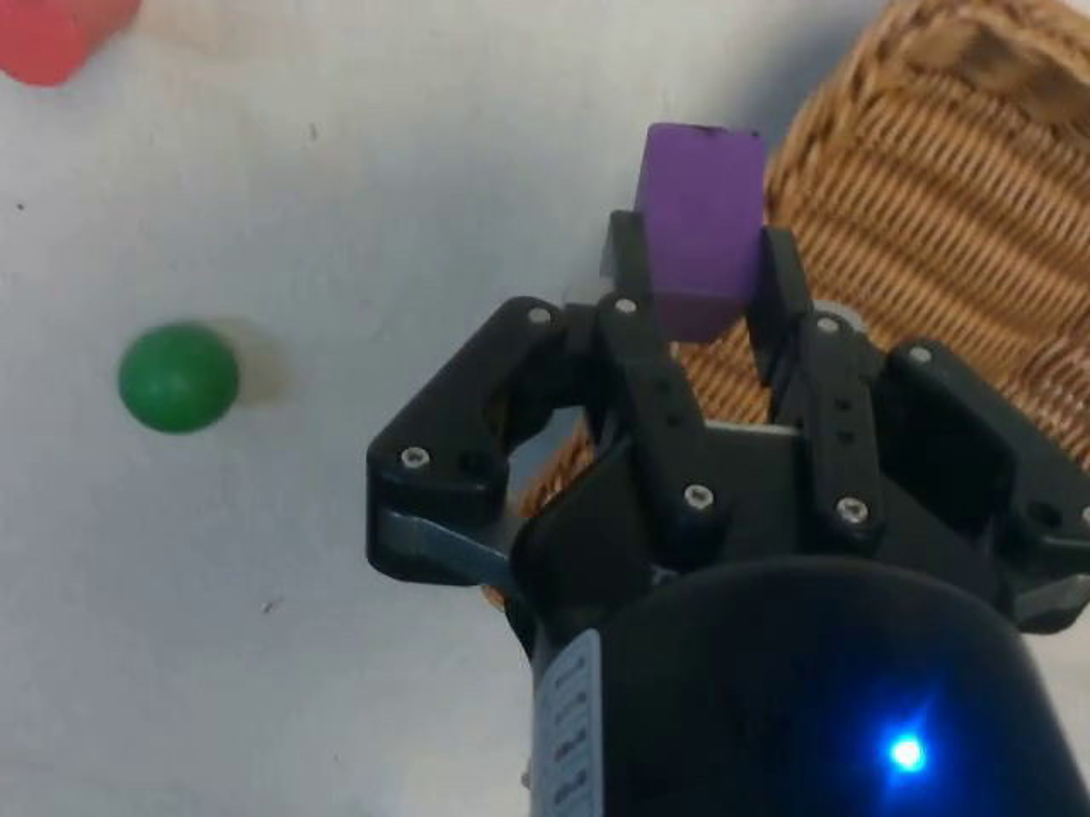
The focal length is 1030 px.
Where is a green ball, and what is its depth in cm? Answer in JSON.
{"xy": [179, 373], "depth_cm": 39.2}
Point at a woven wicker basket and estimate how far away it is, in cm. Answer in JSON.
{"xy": [929, 177], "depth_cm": 37.8}
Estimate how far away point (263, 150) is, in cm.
37.7
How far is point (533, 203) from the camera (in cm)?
39.5
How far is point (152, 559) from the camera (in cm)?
49.4
